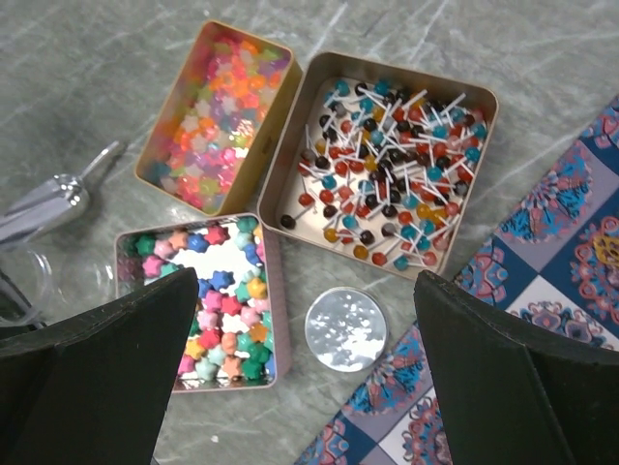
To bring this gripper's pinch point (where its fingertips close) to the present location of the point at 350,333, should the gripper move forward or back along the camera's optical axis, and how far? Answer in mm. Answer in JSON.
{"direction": "forward", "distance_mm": 238}

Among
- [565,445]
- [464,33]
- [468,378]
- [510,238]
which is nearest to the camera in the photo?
[565,445]

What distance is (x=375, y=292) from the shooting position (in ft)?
1.30

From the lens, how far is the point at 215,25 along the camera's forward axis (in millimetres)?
411

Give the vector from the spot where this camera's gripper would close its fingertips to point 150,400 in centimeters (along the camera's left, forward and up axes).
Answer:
(4.3, -4.0, -3.1)

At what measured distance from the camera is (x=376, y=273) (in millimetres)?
397

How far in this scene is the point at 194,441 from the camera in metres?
0.43

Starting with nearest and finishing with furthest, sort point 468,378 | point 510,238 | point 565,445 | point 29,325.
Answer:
point 565,445, point 468,378, point 510,238, point 29,325

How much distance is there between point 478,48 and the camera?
39.1 centimetres

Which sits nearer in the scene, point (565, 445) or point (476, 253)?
point (565, 445)

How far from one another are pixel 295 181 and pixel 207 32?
190 millimetres

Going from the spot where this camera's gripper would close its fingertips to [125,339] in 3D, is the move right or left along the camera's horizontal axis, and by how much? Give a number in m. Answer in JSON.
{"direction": "left", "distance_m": 0.043}

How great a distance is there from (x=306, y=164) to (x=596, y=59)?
0.30 meters

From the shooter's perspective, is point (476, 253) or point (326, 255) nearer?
point (476, 253)

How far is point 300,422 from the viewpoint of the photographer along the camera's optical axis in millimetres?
402

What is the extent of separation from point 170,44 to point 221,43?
0.09 m

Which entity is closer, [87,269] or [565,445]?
[565,445]

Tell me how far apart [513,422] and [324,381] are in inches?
13.77

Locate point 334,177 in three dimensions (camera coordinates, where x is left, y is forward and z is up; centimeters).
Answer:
(-1.8, 40.9, 5.7)

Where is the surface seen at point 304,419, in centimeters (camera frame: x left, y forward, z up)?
(1.4, 40.2, -20.0)

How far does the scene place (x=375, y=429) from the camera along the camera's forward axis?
0.38 meters

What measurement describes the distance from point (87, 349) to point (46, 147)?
540mm

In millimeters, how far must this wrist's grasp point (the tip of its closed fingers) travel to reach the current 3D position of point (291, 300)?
272

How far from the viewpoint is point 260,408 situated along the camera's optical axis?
0.41m

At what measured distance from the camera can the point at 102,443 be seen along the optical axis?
0.09 meters

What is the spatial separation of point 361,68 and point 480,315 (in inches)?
13.23

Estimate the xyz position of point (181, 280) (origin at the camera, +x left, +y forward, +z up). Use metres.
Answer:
(0.048, 0.134, -0.017)
